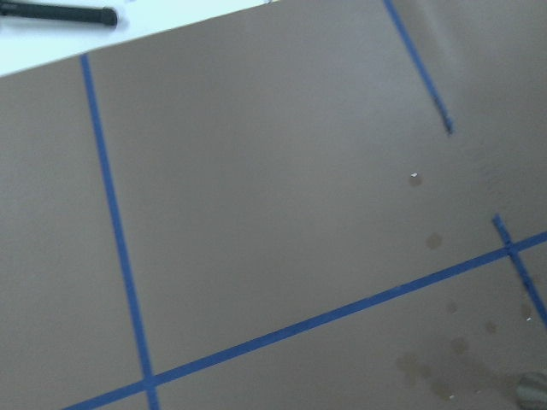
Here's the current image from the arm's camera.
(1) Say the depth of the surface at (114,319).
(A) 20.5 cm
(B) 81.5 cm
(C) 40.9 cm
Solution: (C) 40.9 cm
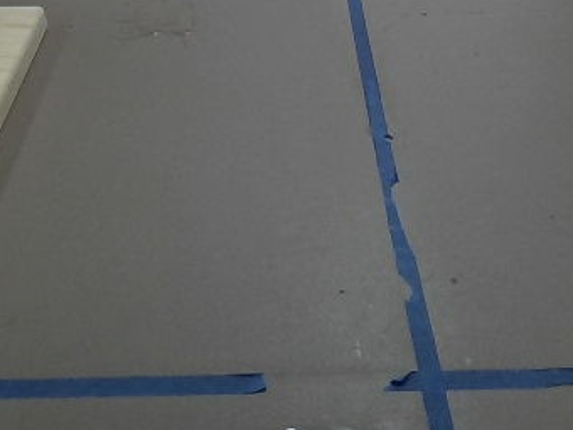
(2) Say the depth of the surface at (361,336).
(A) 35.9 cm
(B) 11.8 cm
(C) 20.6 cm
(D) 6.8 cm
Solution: (A) 35.9 cm
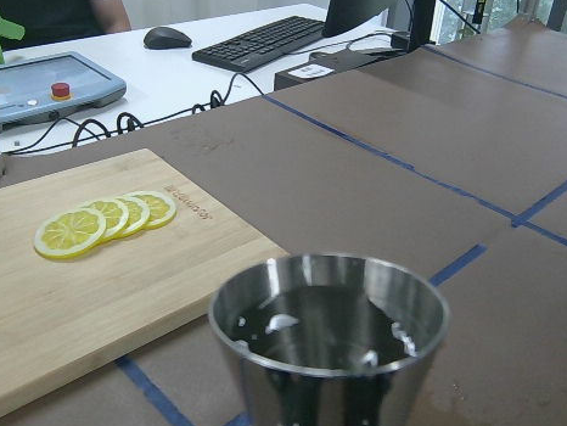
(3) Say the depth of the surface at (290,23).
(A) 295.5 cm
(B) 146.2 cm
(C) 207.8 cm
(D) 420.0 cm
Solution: (B) 146.2 cm
